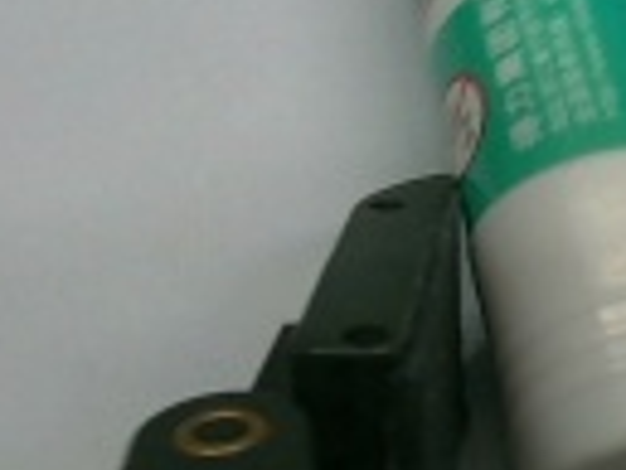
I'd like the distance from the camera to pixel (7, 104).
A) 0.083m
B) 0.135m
B) 0.135m
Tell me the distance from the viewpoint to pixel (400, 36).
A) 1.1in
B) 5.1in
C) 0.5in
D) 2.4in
B) 5.1in
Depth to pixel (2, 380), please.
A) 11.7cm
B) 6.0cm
A) 11.7cm
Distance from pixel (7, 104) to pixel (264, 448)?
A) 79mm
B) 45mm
A) 79mm
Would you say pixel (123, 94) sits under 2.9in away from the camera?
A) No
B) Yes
A) No
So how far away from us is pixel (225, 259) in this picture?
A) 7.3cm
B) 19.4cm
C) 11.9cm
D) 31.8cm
C) 11.9cm
